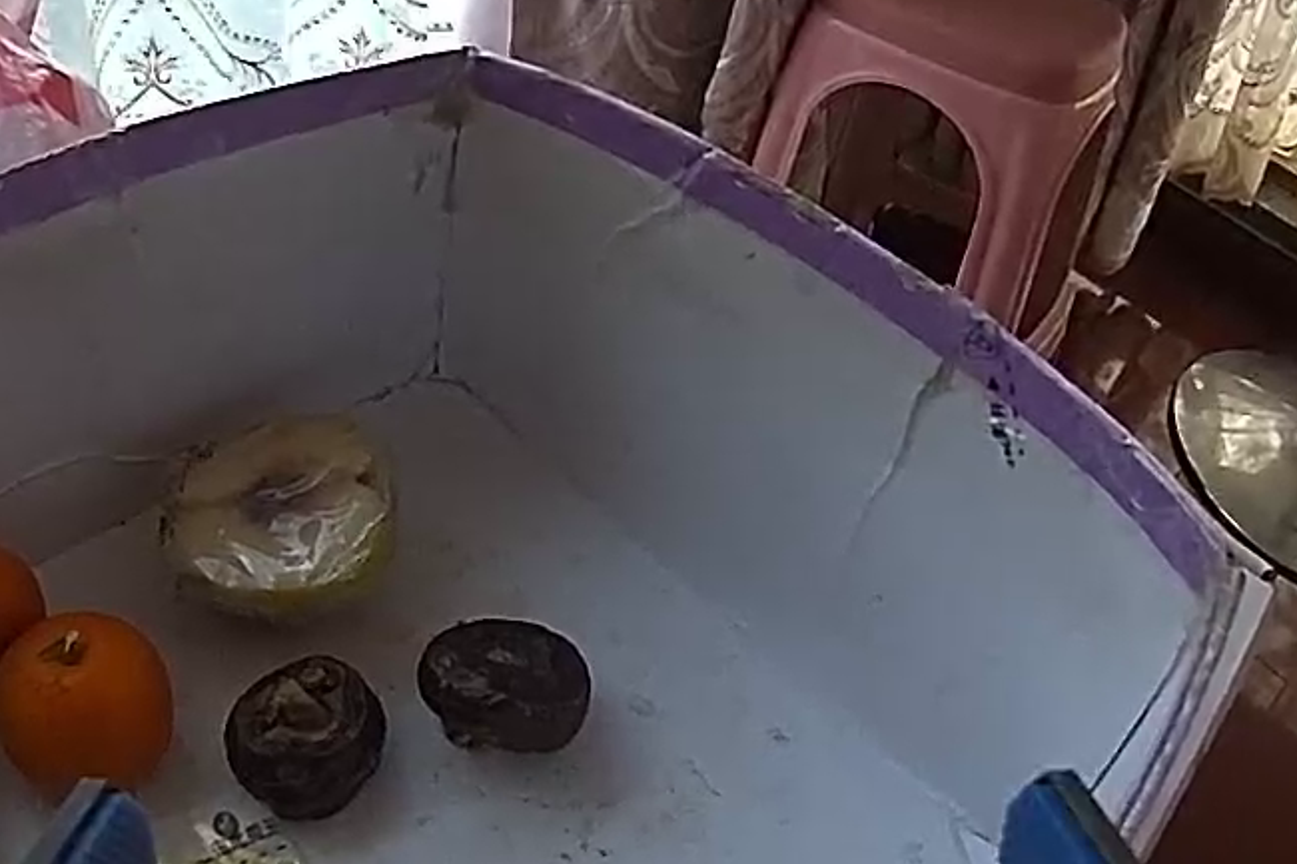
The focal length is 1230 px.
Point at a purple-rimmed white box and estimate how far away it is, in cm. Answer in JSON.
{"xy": [859, 569], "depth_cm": 30.3}
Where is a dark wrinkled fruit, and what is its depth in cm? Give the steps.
Location: (304, 741)
Edge pixels: (251, 791), (364, 678)
Span in the image = √((364 − 251)² + (791 − 678)²) = 160 px
Physical span ≈ 3.8 cm
Depth = focal length × physical span ÷ span in the image = 1230 × 3.8 ÷ 160 = 29.2 cm
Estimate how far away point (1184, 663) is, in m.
0.215
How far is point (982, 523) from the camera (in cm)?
26.9
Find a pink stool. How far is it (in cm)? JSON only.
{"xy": [968, 28], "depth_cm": 99.0}
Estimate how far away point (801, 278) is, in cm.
28.8
